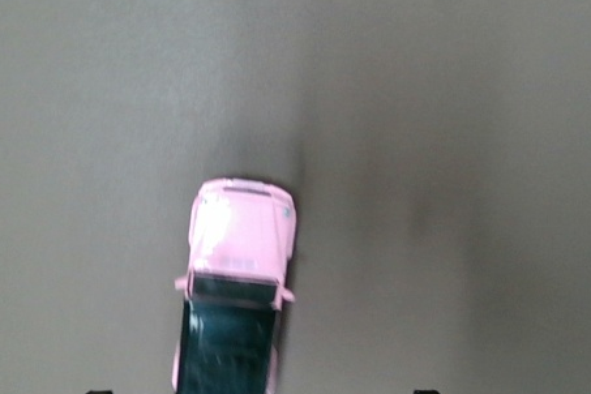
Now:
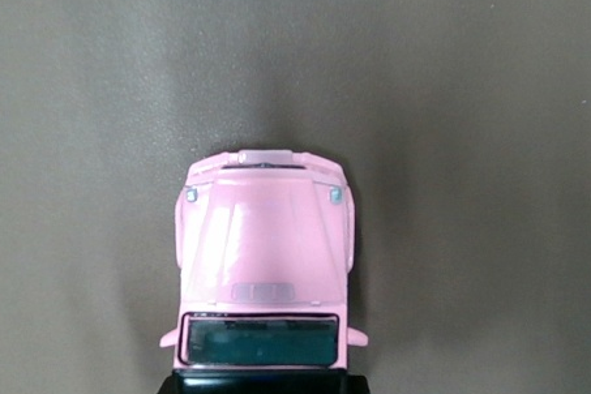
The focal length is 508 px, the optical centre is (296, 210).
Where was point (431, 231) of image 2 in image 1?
[329, 245]
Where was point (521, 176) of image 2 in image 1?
[386, 223]
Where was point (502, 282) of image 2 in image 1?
[366, 283]
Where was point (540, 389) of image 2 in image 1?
[378, 352]
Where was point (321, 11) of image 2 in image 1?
[289, 106]
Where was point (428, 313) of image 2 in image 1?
[319, 294]
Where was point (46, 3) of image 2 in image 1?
[127, 67]
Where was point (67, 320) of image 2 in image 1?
[96, 258]
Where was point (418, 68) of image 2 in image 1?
[338, 150]
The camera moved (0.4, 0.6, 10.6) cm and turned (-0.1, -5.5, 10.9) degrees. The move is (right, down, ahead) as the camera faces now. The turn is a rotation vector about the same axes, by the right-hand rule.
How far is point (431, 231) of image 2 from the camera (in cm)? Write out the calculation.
In image 1: (329, 245)
Lens distortion: small
Corrected for the turn = (329, 245) rotated by (0.1, 5.5, -10.9) degrees = (384, 233)
Parallax in x = 384 - 431 = -47 px
Pixels from centre = 384 - 296 = 88 px
Depth = (focal length * move right - pixels from centre * move ahead) / parallax = (508 * 0.4 - 88 * 10.6) / (-47) = (203.2 - 932.8) / (-47) = -729.6 / (-47) = 15.5 cm
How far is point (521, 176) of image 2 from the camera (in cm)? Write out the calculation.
In image 1: (386, 223)
Lens distortion: small
Corrected for the turn = (386, 223) rotated by (0.1, 5.5, -10.9) degrees = (438, 200)
Parallax in x = 438 - 521 = -83 px
Pixels from centre = 438 - 296 = 142 px
Depth = (focal length * move right - pixels from centre * move ahead) / parallax = (508 * 0.4 - 142 * 10.6) / (-83) = (203.2 - 1505.2) / (-83) = -1302 / (-83) = 15.7 cm
